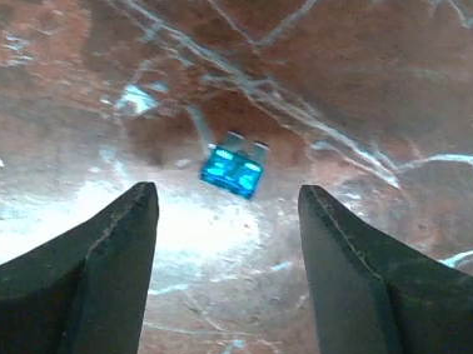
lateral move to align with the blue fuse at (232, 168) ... 0.6 cm right
